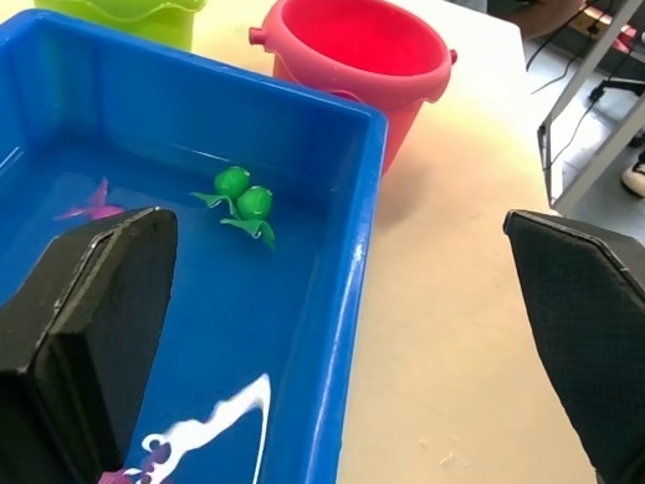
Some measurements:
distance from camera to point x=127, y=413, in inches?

approx. 2.8 in

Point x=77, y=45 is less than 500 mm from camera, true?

yes

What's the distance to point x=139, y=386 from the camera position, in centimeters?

approx. 7.6 cm

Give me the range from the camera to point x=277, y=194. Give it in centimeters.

approx. 27.6 cm

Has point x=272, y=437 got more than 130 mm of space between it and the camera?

yes

